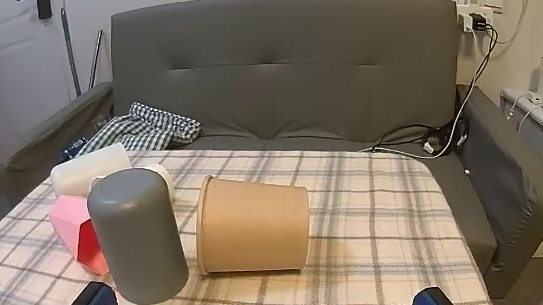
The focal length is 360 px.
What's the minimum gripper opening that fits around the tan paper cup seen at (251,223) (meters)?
0.088
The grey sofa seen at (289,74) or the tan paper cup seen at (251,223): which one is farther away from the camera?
grey sofa
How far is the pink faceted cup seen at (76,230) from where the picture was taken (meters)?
0.291
